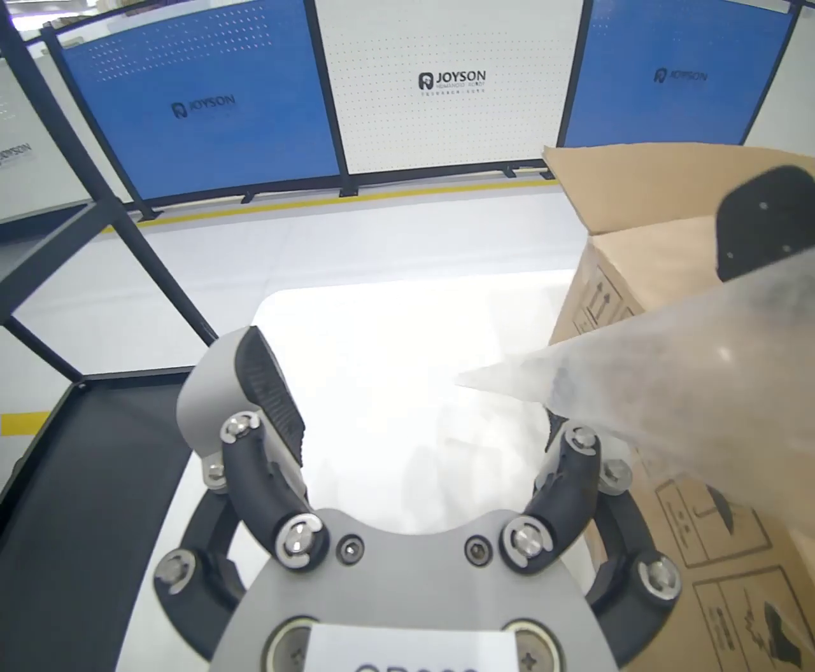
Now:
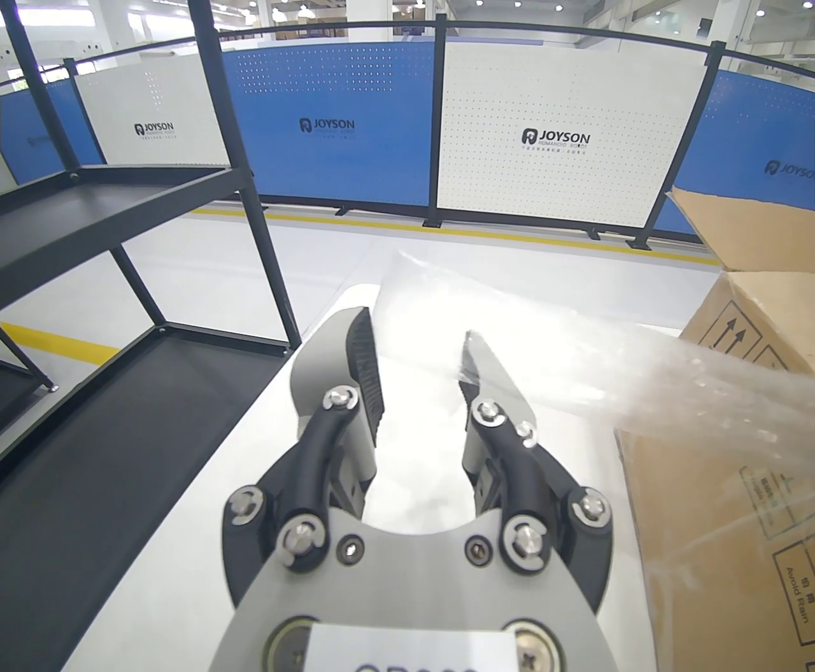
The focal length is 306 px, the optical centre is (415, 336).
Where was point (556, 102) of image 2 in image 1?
[444, 41]
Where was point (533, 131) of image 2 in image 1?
[429, 75]
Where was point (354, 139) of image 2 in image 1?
[240, 115]
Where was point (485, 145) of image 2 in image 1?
[383, 98]
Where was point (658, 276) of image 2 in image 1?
hidden
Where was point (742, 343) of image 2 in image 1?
[609, 305]
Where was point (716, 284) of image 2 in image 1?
[586, 248]
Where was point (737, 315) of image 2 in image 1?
[603, 278]
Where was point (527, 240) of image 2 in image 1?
[447, 191]
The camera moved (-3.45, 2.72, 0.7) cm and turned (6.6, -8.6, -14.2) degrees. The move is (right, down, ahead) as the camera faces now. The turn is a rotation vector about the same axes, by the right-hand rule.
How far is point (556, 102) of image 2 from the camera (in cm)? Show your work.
In image 1: (444, 41)
Lens distortion: too large to triangulate
Estimated depth ≈ 170.2 cm
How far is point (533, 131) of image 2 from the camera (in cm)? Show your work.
In image 1: (429, 75)
Lens distortion: too large to triangulate
Estimated depth ≈ 181.0 cm
